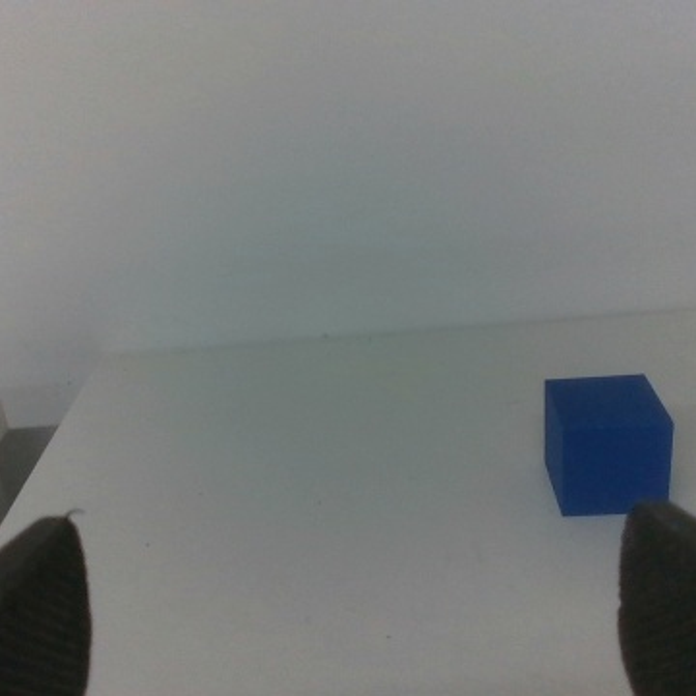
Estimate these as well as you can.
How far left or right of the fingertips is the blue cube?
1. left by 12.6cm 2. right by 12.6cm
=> 2.
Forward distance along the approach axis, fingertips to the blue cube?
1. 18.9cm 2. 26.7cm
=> 2.
